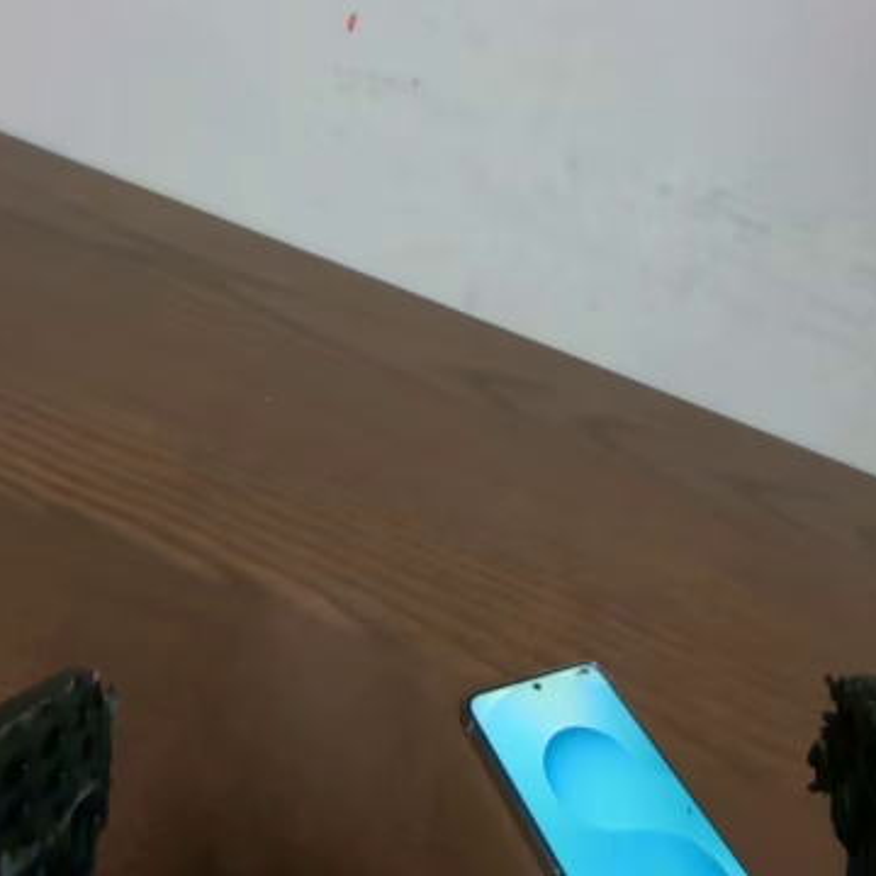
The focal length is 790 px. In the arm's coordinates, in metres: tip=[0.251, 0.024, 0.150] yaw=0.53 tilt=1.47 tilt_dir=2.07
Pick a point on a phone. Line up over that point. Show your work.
Phone: at (614, 818)
Going straight down, the gripper lands: below the image
Offset right in the image ≈ 0.109 m
Offset up in the image ≈ 0.101 m
Image right, in the arm's axes = (cos(yaw), sin(yaw)) = (cos(0.53), sin(0.53)) = (0.863, 0.506)
Image up, in the arm's axes = (-sin(yaw), cos(yaw)) = (-0.506, 0.863)
Move = offset right × image right + offset up × image up = 0.109 × (0.863, 0.506) + 0.101 × (-0.506, 0.863) = (0.043, 0.142) m
Target = tip + move = (0.251, 0.024) + (0.043, 0.142) = (0.294, 0.166) m
Distance to move = √(0.043² + 0.142²) = 0.148 m
Already lined up (within 0.02 m)? 0.148 ≥ 0.02, so no
